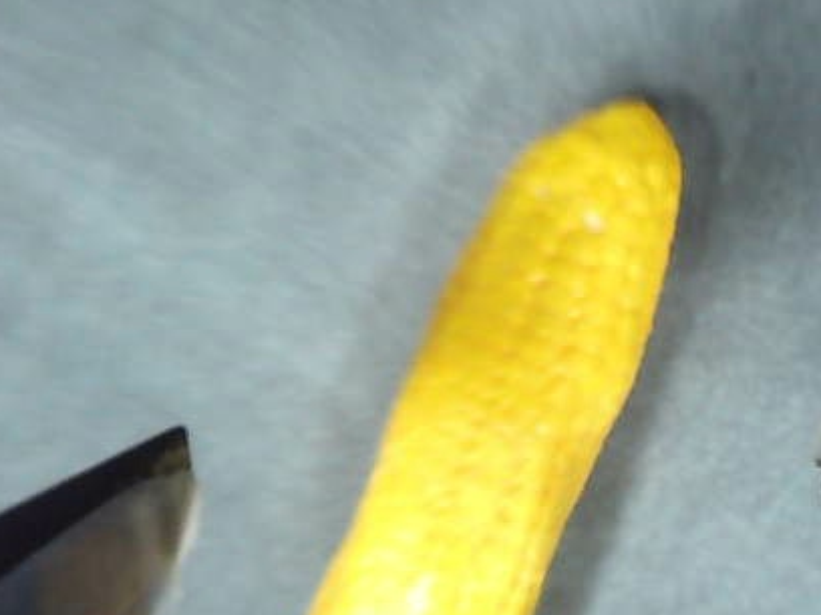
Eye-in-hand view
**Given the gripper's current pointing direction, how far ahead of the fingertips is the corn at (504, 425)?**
2.0 centimeters

